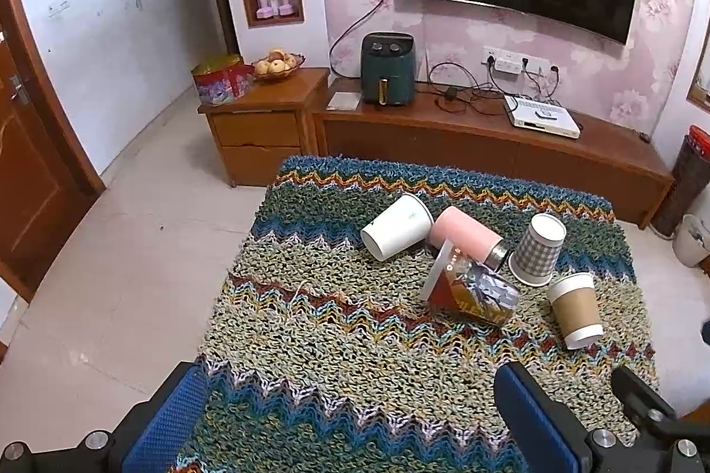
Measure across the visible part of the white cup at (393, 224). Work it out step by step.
Actual span ≈ 6.1 cm
Endpoints: (382, 211), (411, 245)
Span in pixels = √((411 − 382)² + (245 − 211)²) = 45 px
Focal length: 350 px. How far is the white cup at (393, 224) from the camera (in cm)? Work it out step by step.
Depth = focal length × actual span ÷ span in pixels = 350 × 6.1 ÷ 45 = 47.4 cm
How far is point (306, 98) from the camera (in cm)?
124.4
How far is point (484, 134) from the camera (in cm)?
123.9
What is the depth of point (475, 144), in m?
1.286
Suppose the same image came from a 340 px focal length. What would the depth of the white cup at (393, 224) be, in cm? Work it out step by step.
Depth = focal length × actual span ÷ span in pixels = 340 × 6.1 ÷ 45 = 46.1 cm
